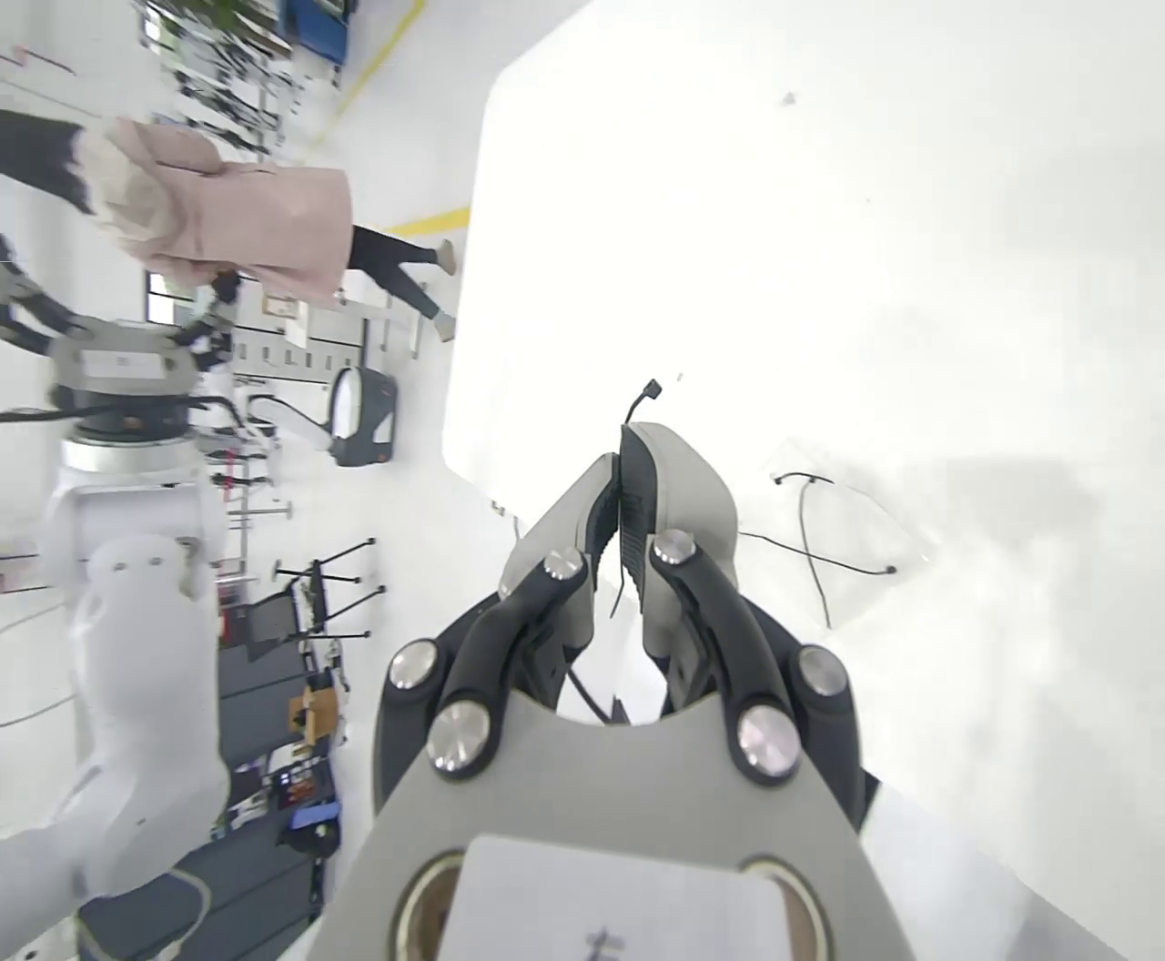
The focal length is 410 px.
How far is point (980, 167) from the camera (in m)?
0.211
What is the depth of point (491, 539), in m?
1.931
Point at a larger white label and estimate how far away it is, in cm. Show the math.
Pixel: (548, 902)
Edges: (454, 898), (782, 898)
Size in pixels = 782 - 454 = 328 px
Actual size ≈ 3.5 cm
Depth = focal length · actual size / size in pixels = 410 · 3.5 / 328 = 4.4 cm
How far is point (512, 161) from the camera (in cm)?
55.1
